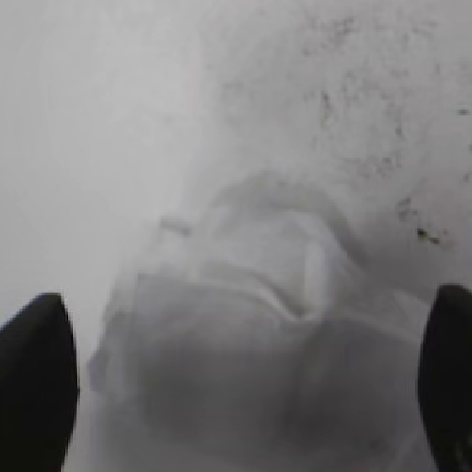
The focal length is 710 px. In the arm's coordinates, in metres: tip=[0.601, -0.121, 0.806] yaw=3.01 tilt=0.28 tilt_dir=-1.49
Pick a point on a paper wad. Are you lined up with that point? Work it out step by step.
Paper wad: at (262, 317)
Going straight down, the gripper lands at: (253, 329)
Offset right in the picture ≈ 0.002 m
Offset up in the picture ≈ 0.002 m
Picture right, in the arm's axes = (cos(yaw), sin(yaw)) = (cos(3.01), sin(3.01)) = (-0.991, 0.131)
Picture up, in the arm's axes = (-sin(yaw), cos(yaw)) = (-0.131, -0.991)
Move = offset right · picture right + offset up · picture up = 0.002 · (-0.991, 0.131) + 0.002 · (-0.131, -0.991) = (-0.002, -0.002) m
New position = tip + move = (0.601, -0.121) + (-0.002, -0.002) = (0.599, -0.123) m
Distance to move = √((-0.002)² + (-0.002)²) = 0.003 m
Lined up (within 0.02 m)? 0.003 < 0.02, so yes
